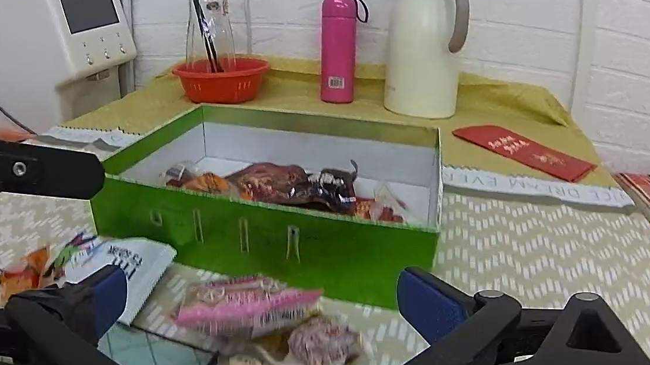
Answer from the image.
Moving at the same steady speed straight from the camera, which could the gripper reach last, the pink flask or the pink packet seen at (244, 307)?
=> the pink flask
If the robot grabbed the pink flask when it meant to grab the pink packet seen at (244, 307), did it err to the right or left?
=> right
Which direction, right or left, would the pink flask need to go to end up on the other side of the pink packet seen at (244, 307) as seen by the camera?
=> left
